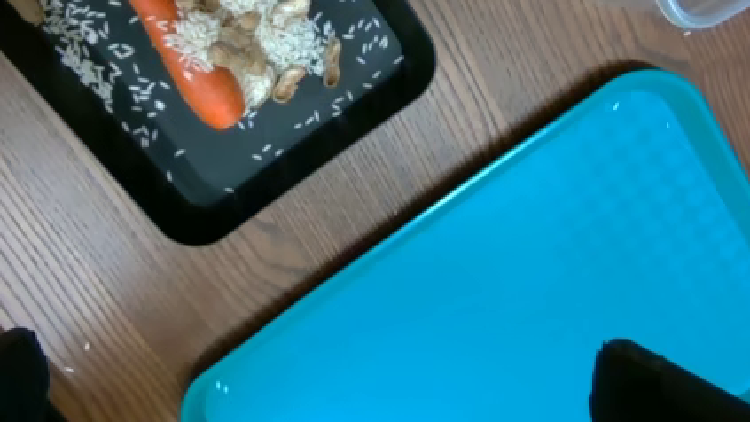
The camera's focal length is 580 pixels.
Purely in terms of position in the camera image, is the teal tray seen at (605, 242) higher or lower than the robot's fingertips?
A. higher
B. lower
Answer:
A
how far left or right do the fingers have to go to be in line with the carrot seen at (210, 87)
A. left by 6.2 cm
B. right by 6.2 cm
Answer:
A
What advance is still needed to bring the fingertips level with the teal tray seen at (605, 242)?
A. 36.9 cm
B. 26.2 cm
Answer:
B
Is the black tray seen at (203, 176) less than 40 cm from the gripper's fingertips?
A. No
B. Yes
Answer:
B
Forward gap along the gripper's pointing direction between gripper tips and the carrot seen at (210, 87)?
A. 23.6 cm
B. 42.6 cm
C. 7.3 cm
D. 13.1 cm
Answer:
A
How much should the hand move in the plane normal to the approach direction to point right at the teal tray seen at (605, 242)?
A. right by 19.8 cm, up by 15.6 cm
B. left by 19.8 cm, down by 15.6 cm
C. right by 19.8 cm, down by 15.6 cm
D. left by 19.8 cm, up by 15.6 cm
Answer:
C
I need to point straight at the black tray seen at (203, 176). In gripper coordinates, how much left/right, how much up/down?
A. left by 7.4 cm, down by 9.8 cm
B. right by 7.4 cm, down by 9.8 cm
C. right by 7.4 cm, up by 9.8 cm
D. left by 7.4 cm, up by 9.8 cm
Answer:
A
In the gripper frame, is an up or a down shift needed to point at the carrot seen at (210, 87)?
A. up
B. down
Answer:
B
